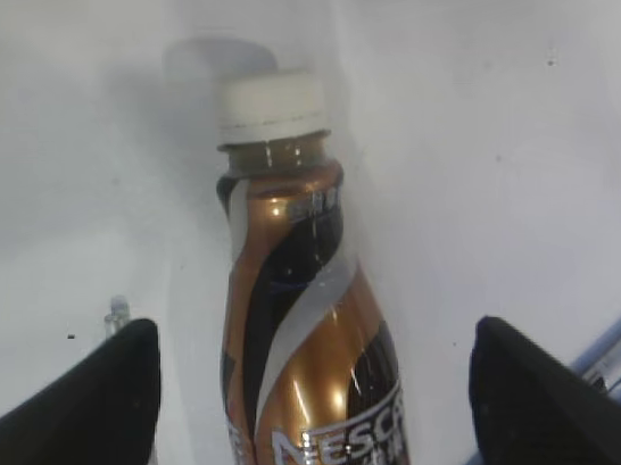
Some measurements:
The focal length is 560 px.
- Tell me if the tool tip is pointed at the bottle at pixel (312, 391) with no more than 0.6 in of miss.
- nope
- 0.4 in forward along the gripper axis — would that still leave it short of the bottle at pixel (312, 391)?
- yep
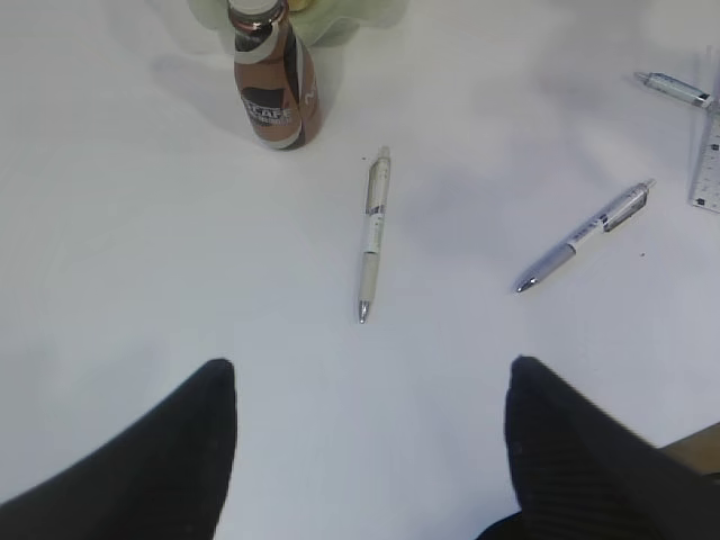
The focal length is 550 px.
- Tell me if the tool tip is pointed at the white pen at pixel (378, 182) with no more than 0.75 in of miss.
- nope
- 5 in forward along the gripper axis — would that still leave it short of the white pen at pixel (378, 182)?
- yep
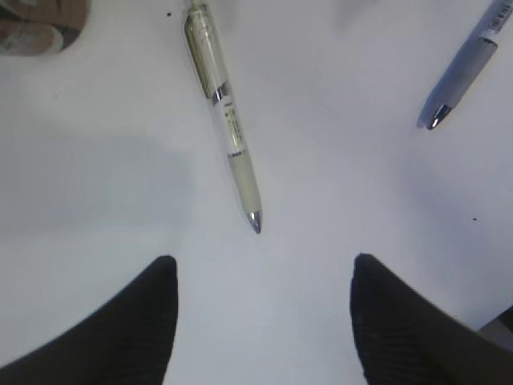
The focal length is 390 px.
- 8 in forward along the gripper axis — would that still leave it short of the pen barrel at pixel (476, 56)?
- nope
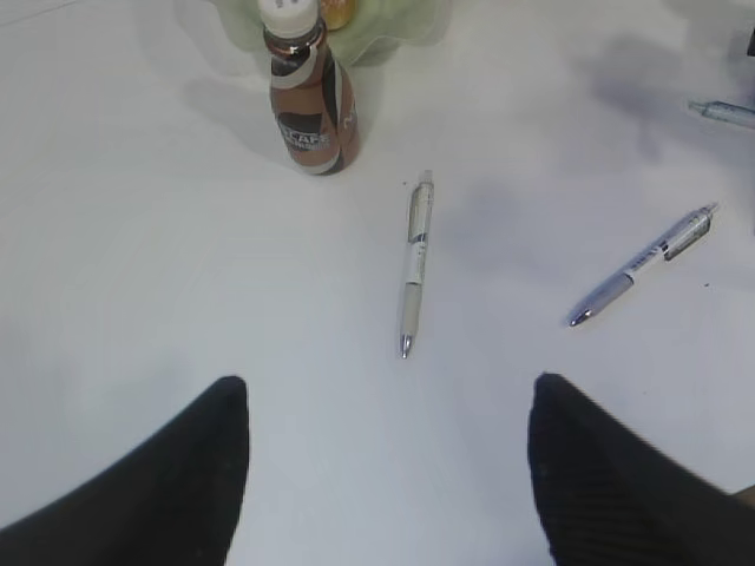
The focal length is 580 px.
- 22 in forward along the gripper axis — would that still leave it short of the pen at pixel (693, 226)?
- nope
